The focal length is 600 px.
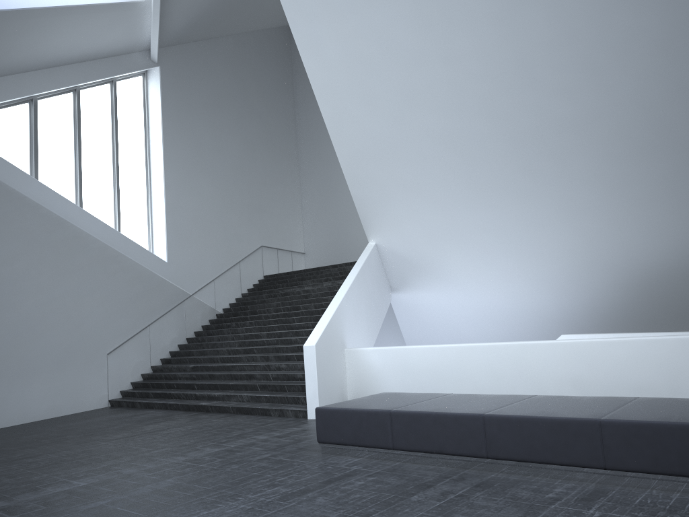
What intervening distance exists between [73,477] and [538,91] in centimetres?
870

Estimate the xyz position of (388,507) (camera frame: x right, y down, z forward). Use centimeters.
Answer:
(38, 212, 508)

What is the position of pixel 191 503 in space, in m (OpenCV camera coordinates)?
(-1.44, 2.30, 5.61)

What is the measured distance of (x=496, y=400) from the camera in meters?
6.92

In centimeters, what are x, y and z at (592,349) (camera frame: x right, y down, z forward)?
(375, 137, 902)

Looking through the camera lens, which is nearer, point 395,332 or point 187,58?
point 187,58

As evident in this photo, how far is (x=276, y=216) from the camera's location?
912 inches

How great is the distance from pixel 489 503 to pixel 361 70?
337 inches

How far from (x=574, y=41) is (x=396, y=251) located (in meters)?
7.98

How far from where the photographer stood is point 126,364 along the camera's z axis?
15.2 metres

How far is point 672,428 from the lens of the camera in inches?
195

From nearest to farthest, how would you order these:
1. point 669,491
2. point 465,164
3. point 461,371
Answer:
point 669,491 < point 461,371 < point 465,164

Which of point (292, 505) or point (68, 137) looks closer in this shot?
point (292, 505)

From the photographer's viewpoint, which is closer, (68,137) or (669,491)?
(669,491)

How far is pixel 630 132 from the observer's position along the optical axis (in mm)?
9426

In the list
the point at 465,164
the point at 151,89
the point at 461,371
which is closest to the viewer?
the point at 461,371

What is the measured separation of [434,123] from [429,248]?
4.21 meters

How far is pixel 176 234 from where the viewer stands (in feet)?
57.6

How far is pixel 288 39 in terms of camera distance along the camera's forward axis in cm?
2579

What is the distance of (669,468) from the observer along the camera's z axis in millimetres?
4959

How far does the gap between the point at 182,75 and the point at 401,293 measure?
9.61 metres

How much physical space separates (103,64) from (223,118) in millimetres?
5372

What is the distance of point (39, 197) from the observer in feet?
43.9
